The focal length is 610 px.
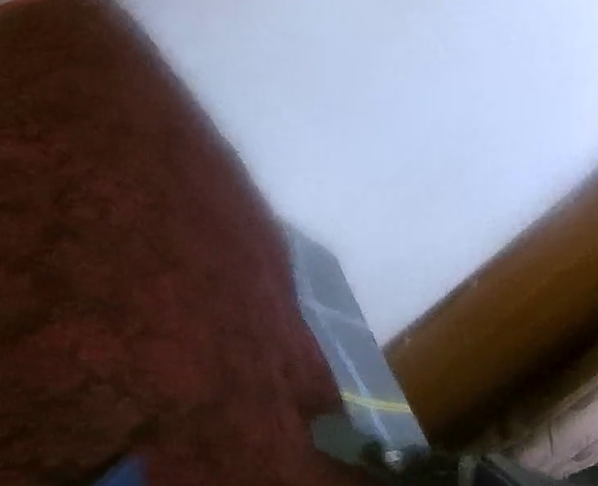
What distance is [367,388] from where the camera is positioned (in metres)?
0.55

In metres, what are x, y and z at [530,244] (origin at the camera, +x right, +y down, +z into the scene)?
(0.347, -0.003, 0.873)

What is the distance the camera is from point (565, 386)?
1.16m

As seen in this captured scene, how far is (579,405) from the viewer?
111.8 cm

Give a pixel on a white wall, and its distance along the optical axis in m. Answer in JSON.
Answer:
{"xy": [438, 19], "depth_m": 0.542}

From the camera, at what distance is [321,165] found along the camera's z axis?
24.26 inches

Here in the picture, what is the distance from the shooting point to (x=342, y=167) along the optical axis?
0.63 metres

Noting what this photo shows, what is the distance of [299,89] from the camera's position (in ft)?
1.78

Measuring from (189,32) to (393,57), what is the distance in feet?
0.66

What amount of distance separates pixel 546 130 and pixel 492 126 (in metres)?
0.10

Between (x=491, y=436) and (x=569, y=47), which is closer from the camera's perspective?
(x=569, y=47)

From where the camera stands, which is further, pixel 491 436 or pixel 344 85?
pixel 491 436

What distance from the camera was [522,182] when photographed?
769 millimetres

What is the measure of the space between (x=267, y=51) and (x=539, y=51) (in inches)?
12.55

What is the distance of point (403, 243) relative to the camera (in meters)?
0.76

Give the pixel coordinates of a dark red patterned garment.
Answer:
(88, 296)

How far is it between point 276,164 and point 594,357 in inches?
35.33

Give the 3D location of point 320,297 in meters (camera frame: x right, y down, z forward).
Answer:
(0.021, 0.054, 0.607)
